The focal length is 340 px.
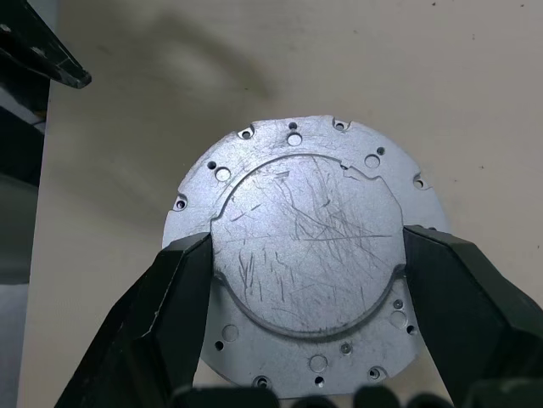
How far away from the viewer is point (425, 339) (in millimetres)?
83

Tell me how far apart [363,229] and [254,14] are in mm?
133

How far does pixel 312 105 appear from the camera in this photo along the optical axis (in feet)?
0.519

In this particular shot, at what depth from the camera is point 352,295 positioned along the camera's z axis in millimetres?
92

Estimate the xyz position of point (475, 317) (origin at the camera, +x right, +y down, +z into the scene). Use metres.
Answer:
(0.042, 0.023, 0.066)

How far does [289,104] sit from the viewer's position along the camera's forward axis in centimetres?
15.8

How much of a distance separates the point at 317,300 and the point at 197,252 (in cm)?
3.5

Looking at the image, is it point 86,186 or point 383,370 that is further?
point 86,186

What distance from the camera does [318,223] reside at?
9.8cm

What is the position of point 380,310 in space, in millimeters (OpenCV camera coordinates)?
(31, 29, 92)

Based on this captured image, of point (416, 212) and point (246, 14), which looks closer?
point (416, 212)

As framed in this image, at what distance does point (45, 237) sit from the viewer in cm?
13.6

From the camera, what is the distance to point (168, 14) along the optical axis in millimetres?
167

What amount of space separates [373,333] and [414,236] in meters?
0.029

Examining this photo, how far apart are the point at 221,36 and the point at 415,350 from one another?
159 millimetres

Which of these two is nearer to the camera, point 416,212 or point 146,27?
point 416,212

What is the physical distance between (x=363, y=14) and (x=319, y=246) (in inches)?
5.61

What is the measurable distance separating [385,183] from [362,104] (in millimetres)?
73

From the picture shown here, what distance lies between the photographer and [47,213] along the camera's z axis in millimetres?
139

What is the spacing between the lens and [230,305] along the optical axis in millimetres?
94

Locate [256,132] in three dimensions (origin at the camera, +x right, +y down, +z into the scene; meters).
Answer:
(-0.004, -0.023, 0.106)
